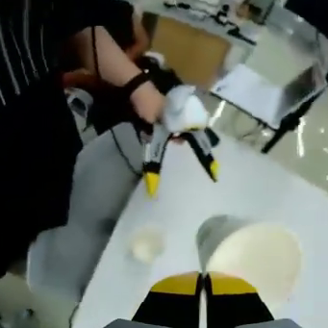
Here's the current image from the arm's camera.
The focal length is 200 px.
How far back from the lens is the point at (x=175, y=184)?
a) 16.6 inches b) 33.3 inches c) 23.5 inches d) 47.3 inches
c
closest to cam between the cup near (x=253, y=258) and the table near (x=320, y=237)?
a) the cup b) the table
a
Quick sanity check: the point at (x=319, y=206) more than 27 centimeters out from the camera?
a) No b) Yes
b
